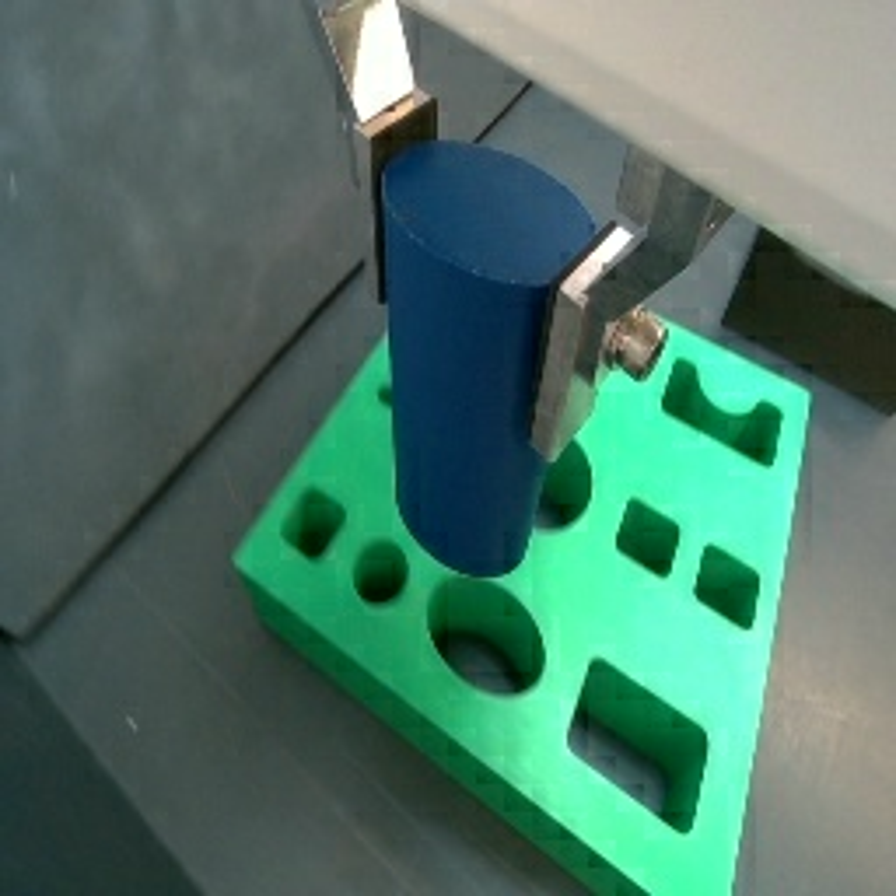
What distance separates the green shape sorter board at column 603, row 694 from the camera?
0.258 metres
